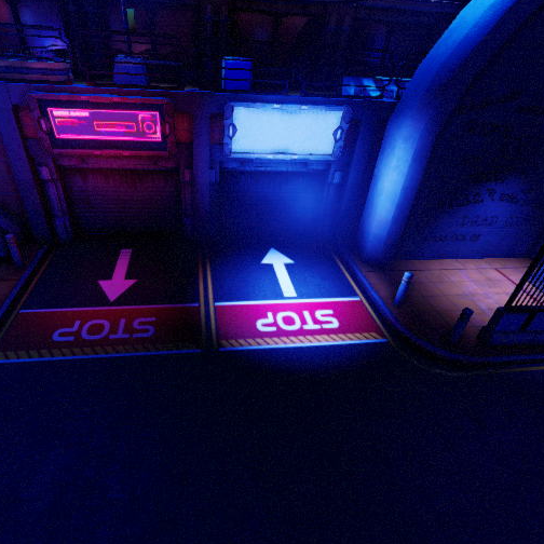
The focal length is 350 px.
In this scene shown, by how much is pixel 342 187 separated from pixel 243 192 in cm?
353

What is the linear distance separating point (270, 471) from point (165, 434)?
6.71 feet

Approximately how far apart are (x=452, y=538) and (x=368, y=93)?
1164 cm

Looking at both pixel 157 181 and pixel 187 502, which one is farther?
pixel 157 181

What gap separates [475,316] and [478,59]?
6505 millimetres

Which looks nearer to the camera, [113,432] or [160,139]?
[113,432]

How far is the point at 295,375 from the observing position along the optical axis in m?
7.83

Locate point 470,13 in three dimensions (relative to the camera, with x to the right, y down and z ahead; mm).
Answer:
(4772, -6273, 9149)

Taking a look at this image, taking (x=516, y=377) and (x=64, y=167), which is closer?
(x=516, y=377)

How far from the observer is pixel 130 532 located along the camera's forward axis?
192 inches

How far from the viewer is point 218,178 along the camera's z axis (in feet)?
38.1

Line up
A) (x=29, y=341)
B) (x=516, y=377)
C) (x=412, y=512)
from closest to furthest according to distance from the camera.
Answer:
(x=412, y=512) < (x=29, y=341) < (x=516, y=377)

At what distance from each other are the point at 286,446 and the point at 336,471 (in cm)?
95

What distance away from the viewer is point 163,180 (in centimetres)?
1172

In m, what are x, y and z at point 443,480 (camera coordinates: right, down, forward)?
(3.00, 3.71, 6.21)

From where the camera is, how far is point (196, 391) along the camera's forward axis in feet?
23.4

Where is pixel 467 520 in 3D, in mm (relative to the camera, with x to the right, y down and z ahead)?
(3154, 4053, 5703)

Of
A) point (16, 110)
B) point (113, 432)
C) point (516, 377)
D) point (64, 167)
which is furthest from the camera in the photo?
point (64, 167)

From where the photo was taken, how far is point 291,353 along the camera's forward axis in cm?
838

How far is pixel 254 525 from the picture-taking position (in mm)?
5200

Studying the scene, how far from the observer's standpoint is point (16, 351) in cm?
743

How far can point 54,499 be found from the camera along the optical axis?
5090 millimetres

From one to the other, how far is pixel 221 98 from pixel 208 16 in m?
6.22
